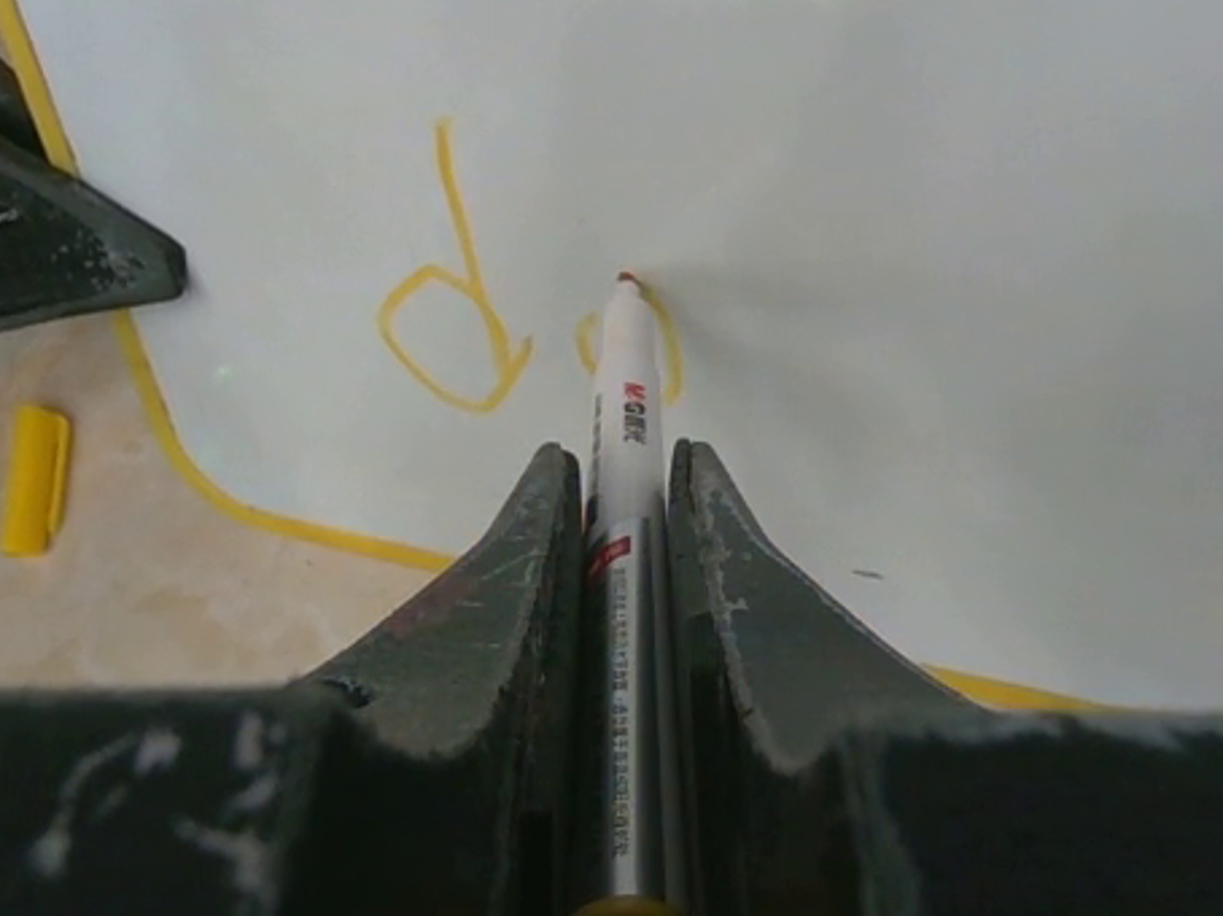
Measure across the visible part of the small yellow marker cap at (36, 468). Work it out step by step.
Physical size ~ 4.1 cm
Endpoints: (25, 555), (45, 408)
Size in the image = sqrt((45 - 25)**2 + (555 - 408)**2) = 148 px
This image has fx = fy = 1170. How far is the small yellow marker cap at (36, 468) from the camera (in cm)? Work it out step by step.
Depth = focal length * physical size / size in the image = 1170 * 4.1 / 148 = 32.4 cm
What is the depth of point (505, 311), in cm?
22.3
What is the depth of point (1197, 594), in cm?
20.1
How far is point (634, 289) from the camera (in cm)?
19.9
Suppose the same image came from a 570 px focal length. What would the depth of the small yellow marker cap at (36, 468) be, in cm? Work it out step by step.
Depth = focal length * physical size / size in the image = 570 * 4.1 / 148 = 15.8 cm
